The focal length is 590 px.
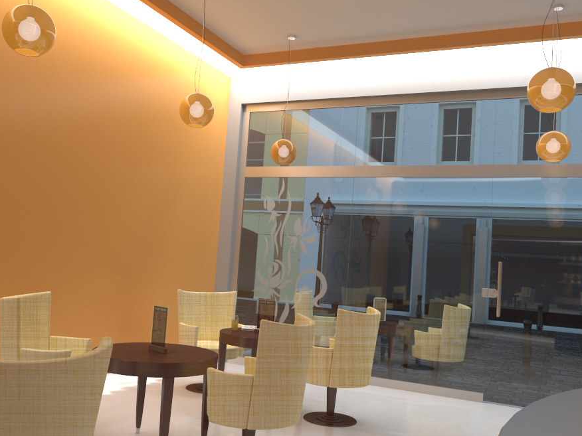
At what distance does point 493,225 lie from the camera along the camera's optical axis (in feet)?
21.7

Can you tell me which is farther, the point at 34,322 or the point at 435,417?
the point at 435,417

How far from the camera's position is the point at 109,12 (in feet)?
19.5

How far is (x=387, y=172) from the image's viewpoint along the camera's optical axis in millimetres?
7182

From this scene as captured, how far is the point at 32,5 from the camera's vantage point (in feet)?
11.2

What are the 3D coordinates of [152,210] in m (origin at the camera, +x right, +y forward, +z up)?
(-1.57, 6.66, 0.08)

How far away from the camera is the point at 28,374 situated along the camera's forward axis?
1.90m

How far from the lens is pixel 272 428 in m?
3.59

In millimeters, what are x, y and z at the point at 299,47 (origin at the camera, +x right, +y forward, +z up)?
(109, 7185, 2079)

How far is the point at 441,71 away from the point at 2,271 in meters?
5.14

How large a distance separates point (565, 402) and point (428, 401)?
17.5 feet

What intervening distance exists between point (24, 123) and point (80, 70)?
870mm

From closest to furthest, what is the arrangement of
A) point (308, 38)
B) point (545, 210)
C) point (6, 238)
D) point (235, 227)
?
1. point (6, 238)
2. point (545, 210)
3. point (308, 38)
4. point (235, 227)

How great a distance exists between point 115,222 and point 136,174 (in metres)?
0.62

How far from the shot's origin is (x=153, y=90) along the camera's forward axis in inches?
260

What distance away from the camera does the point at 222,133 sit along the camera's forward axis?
7988 millimetres

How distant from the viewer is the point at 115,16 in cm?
601

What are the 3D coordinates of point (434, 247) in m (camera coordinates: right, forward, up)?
(1.67, 6.87, -0.34)

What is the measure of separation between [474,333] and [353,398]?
156cm

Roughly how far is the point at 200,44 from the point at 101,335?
11.5 feet

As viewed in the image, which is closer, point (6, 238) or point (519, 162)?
point (6, 238)

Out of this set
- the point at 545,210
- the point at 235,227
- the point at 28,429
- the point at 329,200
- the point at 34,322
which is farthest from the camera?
the point at 235,227

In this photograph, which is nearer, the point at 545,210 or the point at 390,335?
the point at 545,210
